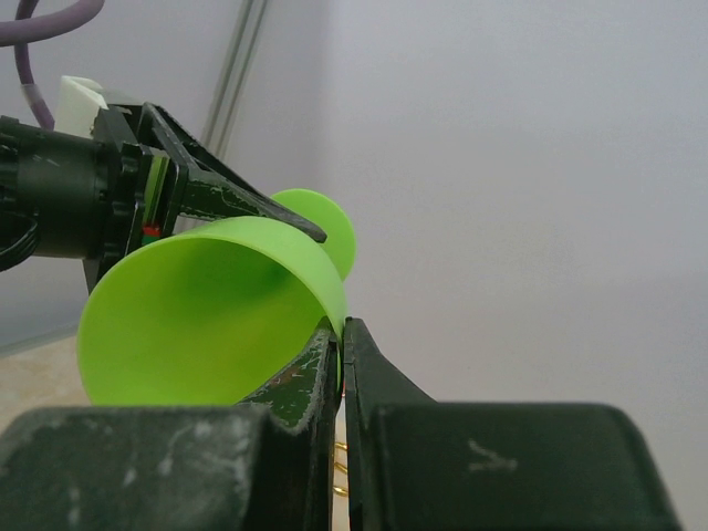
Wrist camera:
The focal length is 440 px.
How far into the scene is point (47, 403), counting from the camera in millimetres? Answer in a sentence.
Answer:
It's 518 millimetres away.
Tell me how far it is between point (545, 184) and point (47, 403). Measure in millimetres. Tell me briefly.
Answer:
~682 millimetres
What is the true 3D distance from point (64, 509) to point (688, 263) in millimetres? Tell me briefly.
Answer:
Around 640 millimetres.
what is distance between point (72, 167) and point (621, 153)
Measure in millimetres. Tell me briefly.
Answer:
Around 570 millimetres, point to point.
